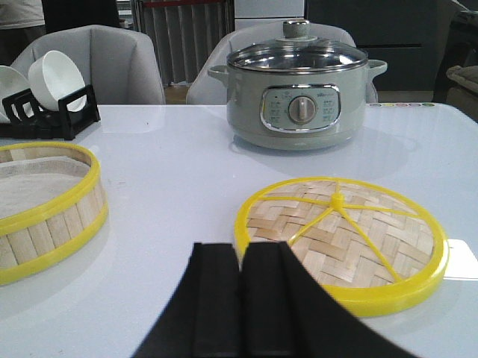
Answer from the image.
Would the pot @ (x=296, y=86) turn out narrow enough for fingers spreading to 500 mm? Yes
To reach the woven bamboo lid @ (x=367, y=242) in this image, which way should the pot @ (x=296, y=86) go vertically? Down
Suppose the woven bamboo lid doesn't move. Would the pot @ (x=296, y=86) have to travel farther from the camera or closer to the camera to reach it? Closer
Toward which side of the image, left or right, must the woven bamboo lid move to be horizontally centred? Left
